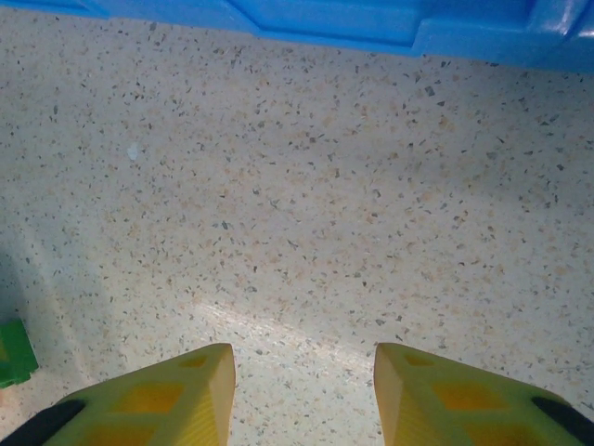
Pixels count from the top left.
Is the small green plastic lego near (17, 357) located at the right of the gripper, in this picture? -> No
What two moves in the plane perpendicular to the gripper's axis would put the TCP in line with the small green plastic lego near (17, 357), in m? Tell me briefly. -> The gripper should go 0.197 meters left and 0.119 meters down.
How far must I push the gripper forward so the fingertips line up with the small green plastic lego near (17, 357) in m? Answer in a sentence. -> Ignoring sideways offset, the small green plastic lego near (17, 357) is ahead of the fingertips along the gripper's pointing direction by 0.114 meters.
